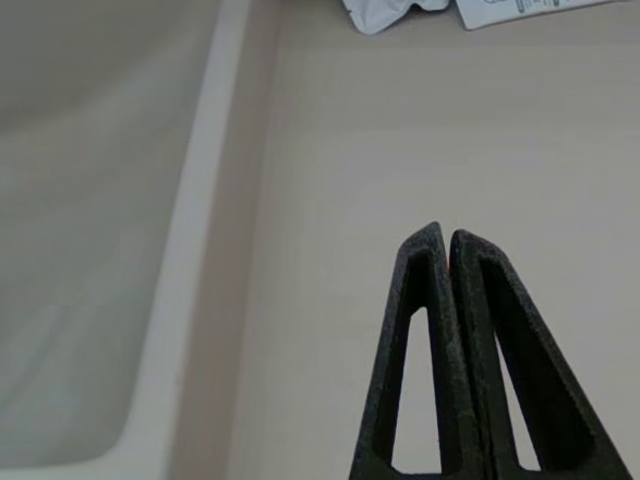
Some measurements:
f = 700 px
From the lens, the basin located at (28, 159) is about 17.8 in away.
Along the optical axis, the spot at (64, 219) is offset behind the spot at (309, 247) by 3.3 in.
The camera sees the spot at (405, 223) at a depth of 13.0 in.
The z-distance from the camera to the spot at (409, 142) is 14.4 in.
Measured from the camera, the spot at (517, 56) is 15.9 in away.
